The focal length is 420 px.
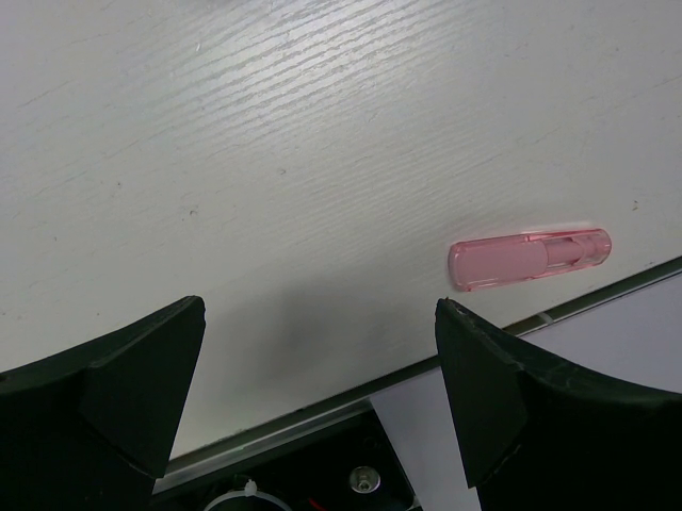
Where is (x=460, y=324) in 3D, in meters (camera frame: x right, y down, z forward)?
(0.037, 0.019, 0.120)

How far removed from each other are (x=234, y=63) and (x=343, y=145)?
0.225 ft

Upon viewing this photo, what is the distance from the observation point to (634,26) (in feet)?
0.670

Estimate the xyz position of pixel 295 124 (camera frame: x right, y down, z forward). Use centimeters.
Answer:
(-1.9, -7.1, 21.7)

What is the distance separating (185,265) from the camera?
23.6 centimetres

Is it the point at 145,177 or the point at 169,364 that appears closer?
the point at 169,364

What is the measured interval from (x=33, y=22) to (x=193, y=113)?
8.9cm

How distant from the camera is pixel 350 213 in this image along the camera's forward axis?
228 mm

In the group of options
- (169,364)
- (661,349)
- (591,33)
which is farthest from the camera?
(661,349)

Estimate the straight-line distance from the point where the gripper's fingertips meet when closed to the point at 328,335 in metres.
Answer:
0.099

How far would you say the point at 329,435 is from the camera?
256mm

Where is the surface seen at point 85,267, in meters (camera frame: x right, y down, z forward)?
(-0.141, 0.005, 0.237)

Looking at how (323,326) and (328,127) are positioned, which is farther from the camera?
(323,326)

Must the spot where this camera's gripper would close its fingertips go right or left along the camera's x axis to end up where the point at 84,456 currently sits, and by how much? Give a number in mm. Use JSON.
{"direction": "left", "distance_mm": 42}

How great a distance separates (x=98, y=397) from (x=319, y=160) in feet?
0.538

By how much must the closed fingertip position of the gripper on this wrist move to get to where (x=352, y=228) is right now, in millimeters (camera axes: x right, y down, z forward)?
(16, -34, 80)

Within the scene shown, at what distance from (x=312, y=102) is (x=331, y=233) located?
0.069 m

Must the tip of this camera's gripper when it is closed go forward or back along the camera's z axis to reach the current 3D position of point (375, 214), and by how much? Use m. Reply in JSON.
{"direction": "forward", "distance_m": 0.078}

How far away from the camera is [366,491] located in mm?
263

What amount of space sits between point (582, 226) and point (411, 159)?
102mm

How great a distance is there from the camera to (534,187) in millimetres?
223

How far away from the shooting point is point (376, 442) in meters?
0.256

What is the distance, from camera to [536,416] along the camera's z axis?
7.5 centimetres

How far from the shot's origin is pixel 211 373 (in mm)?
252

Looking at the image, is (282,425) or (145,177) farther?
(282,425)

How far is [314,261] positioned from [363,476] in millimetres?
141

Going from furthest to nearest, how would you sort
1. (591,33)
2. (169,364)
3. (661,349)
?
(661,349), (591,33), (169,364)
